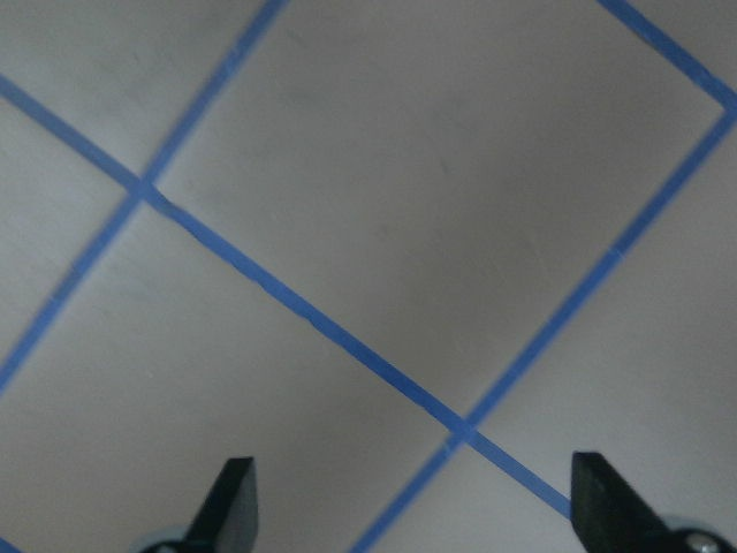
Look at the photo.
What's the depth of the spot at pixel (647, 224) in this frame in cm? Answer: 30.5 cm
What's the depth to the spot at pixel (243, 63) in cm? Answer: 29.7 cm
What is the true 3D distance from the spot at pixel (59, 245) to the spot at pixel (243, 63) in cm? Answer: 15.0 cm
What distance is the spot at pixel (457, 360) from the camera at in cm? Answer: 31.7 cm
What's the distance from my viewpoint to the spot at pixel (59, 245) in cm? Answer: 31.2 cm
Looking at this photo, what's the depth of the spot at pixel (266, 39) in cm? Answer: 29.5 cm
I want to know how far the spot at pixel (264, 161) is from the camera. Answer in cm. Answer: 30.4 cm
